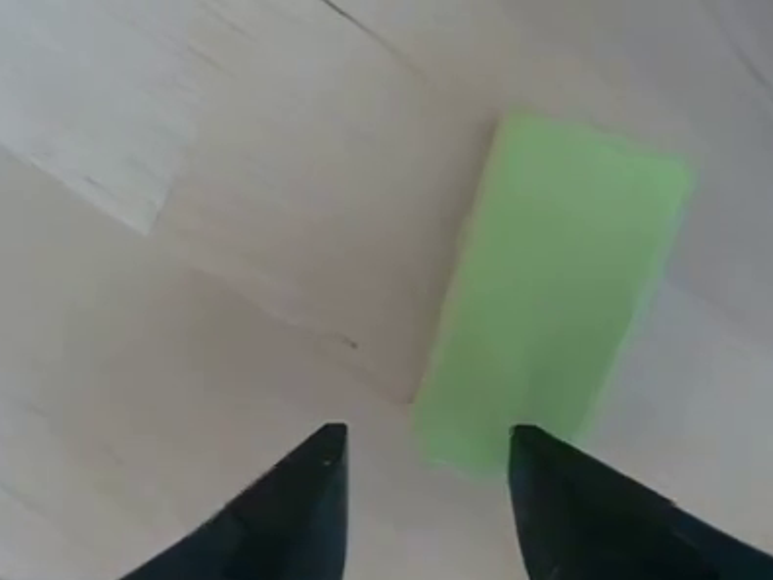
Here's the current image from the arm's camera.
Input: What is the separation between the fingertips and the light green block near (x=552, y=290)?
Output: 36 millimetres
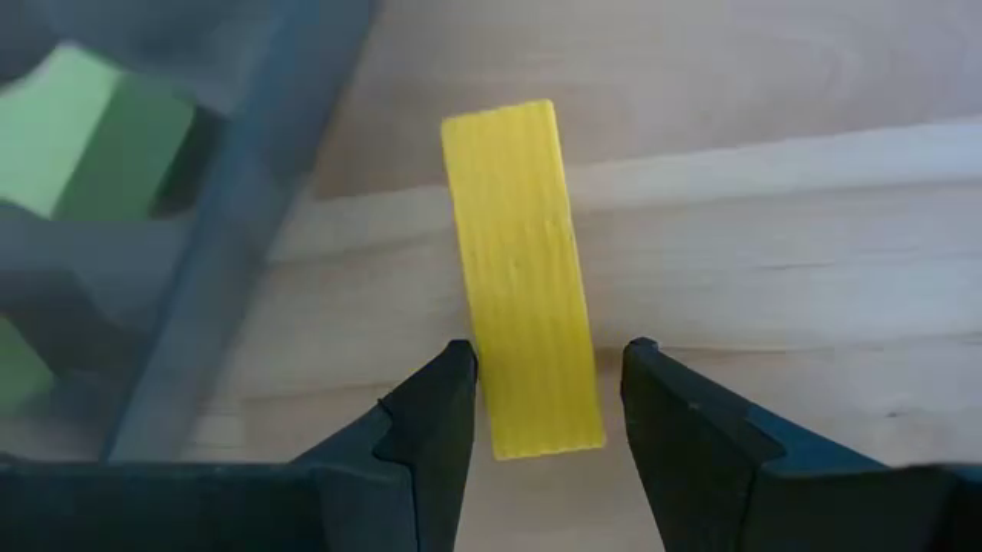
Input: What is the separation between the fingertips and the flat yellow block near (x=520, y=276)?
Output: 21 millimetres
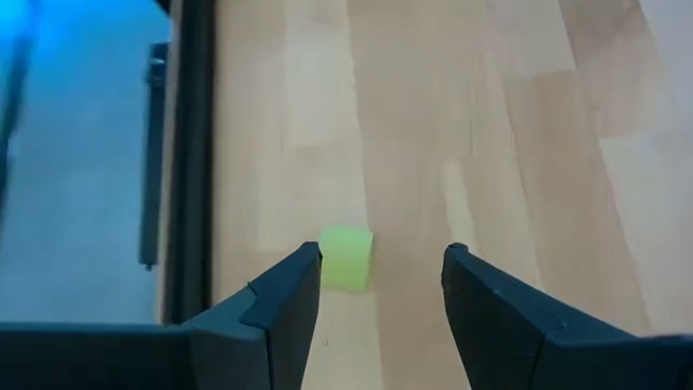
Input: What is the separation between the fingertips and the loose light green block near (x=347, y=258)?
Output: 97 millimetres
